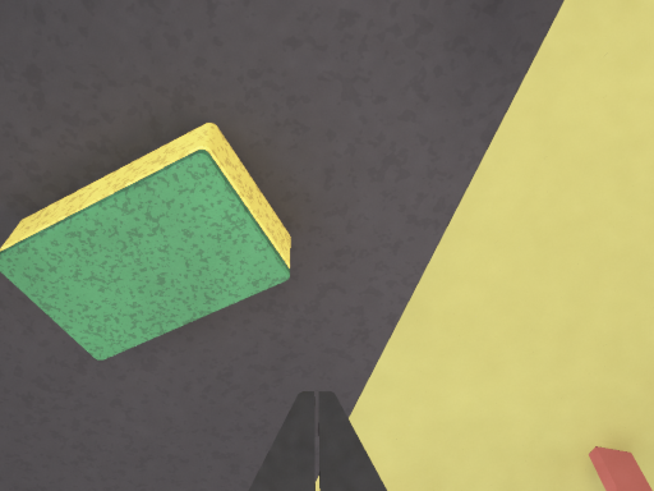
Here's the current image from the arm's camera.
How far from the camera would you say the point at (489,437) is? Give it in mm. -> Roughly 1687mm
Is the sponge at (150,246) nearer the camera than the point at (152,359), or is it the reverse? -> The sponge at (150,246)
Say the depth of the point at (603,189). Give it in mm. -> Roughly 1206mm
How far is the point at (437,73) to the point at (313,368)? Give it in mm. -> Roughly 188mm
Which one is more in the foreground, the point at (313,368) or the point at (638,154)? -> The point at (313,368)
